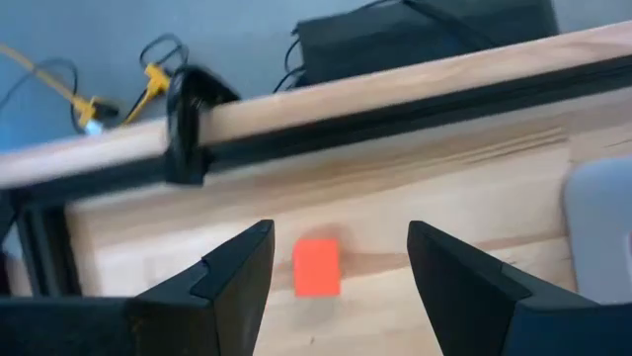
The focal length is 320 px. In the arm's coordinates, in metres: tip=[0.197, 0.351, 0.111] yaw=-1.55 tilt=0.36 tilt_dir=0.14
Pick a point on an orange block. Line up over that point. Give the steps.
Orange block: at (317, 255)
Spot straight below the gripper: (340, 208)
Gap right in the image ≈ -0.016 m
Gap up in the image ≈ -0.030 m
Image right, in the arm's axes = (cos(yaw), sin(yaw)) = (cos(-1.55), sin(-1.55)) = (0.021, -1.000)
Image up, in the arm's axes = (-sin(yaw), cos(yaw)) = (1.000, 0.021)
Move = gap right * image right + gap up * image up = -0.016 * (0.021, -1.000) + (-0.030) * (1.000, 0.021) = (-0.030, 0.015) m
Goal = tip + move = (0.197, 0.351) + (-0.030, 0.015) = (0.167, 0.366) m
Distance to move = sqrt((-0.030)^2 + 0.015^2) = 0.034 m
Lined up already (within 0.02 m)? 0.034 >= 0.02, so no
